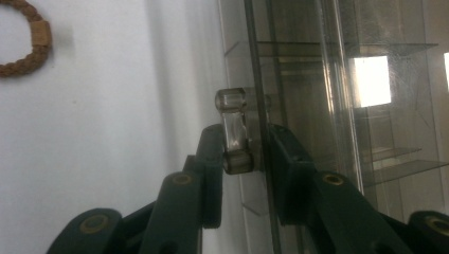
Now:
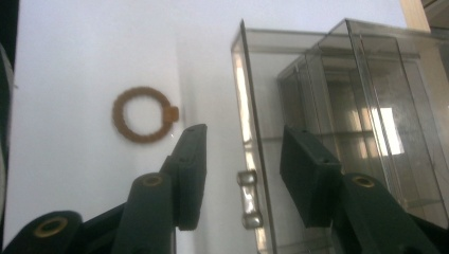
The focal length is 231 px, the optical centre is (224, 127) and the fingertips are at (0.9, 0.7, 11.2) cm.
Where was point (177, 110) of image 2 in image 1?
[48, 26]
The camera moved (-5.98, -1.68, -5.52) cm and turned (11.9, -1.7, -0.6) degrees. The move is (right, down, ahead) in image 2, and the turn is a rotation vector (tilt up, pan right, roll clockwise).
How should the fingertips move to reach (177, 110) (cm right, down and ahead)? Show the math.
Match in image 1: (48, 26)
Lens distortion: small
With the camera's turn undone = (48, 26) rotated by (-11.9, 1.7, 0.6) degrees = (70, 79)
Shift in x = 70 - 177 = -107 px
Pixels from centre = 70 - 224 = -154 px
Depth = (focal length * move right - pixels from centre * move ahead) / shift = (231 * (-5.98) - (-154) * (-5.52)) / (-107) = (-1381.38 - 850.08) / (-107) = -2231.46 / (-107) = 20.9 cm
Right of the camera = (x - centre x) * depth / focal length = (177 - 224) * 20.9 / 231 = -4.3 cm
Down from the camera = (y - centre y) * depth / focal length = (110 - 127) * 20.9 / 231 = -1.5 cm
From the fingertips = (right, down, depth) - fingertips = (-4.3, -1.5, 20.9) - (0.9, 0.7, 11.2) = (-5.2, -2.2, 9.7) cm
Is that point where the fingertips would close? no
